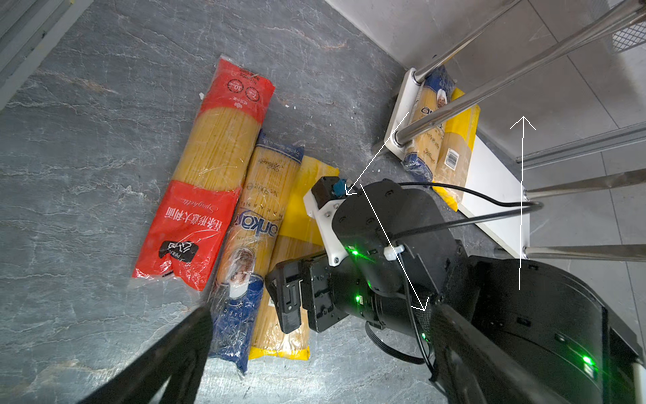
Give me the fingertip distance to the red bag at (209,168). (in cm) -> 24.7
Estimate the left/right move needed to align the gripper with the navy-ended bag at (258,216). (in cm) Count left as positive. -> 8.2
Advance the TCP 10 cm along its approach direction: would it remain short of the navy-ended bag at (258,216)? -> Yes
